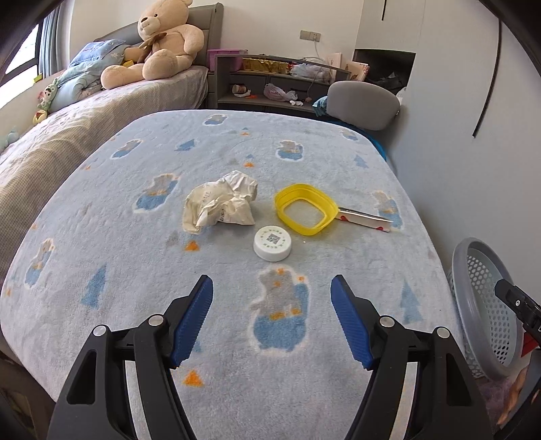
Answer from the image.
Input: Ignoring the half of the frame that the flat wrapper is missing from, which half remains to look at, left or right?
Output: Right
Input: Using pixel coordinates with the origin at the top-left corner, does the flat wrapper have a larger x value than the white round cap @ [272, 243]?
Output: Yes
